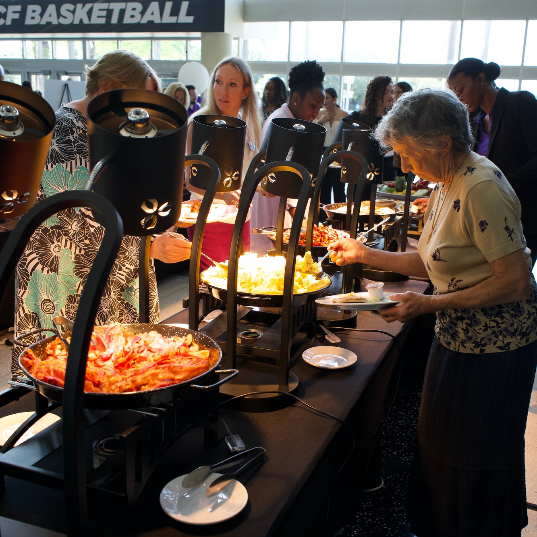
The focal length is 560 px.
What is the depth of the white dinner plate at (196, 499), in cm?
103.4
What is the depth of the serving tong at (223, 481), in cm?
111.3
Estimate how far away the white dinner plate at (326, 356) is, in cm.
177.2
